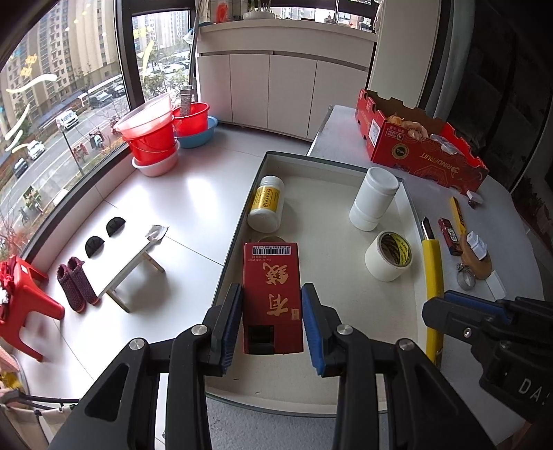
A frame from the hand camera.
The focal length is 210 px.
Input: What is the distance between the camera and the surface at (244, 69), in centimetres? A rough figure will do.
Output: 103
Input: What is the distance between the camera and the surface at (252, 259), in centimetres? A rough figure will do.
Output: 13
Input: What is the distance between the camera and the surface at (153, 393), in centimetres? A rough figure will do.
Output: 5
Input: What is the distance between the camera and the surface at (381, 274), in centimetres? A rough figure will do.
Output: 19
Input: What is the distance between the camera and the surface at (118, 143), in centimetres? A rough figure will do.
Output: 104
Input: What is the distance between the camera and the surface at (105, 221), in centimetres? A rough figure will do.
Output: 92
